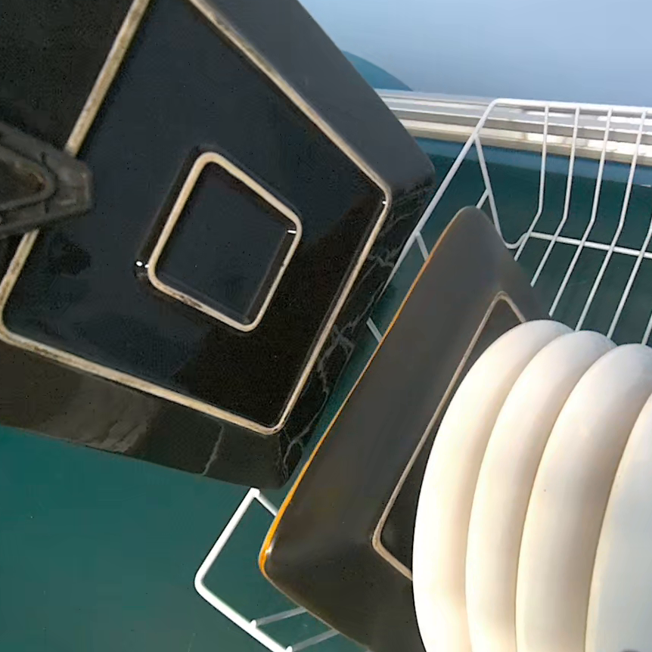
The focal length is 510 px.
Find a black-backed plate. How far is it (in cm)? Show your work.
Position in the image: (336, 557)
Opposite edges: (356, 640), (450, 221)
Span in pixels = √((450 - 356)² + (640 - 221)²) = 429 px
True span ≈ 19.1 cm
Distance = focal length · true span / span in pixels = 510 · 19.1 / 429 = 22.7 cm
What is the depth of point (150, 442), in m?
0.235
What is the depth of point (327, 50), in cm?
23.3
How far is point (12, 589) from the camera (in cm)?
48.1
